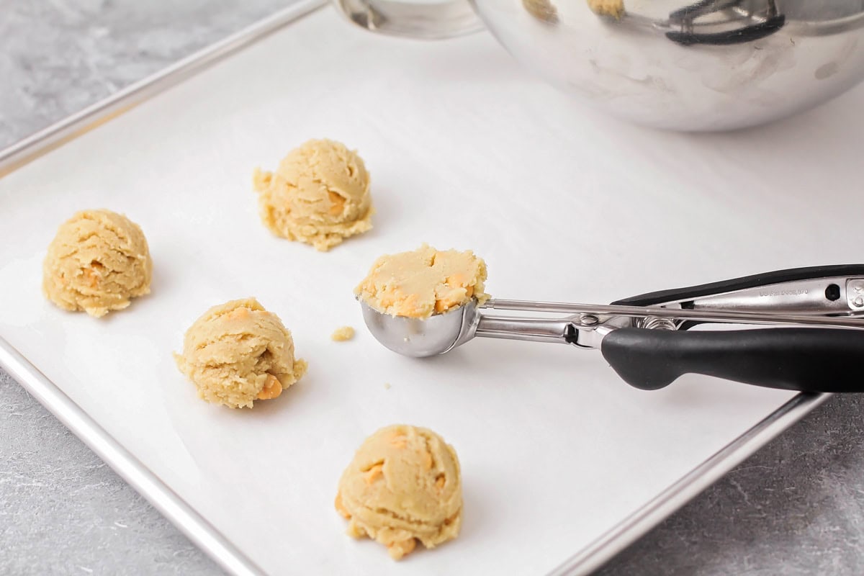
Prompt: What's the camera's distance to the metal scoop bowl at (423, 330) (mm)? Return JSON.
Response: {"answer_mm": 543}

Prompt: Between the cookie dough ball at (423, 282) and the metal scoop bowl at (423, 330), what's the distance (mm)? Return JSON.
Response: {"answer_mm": 18}

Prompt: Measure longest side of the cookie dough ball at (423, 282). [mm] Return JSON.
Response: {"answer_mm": 48}

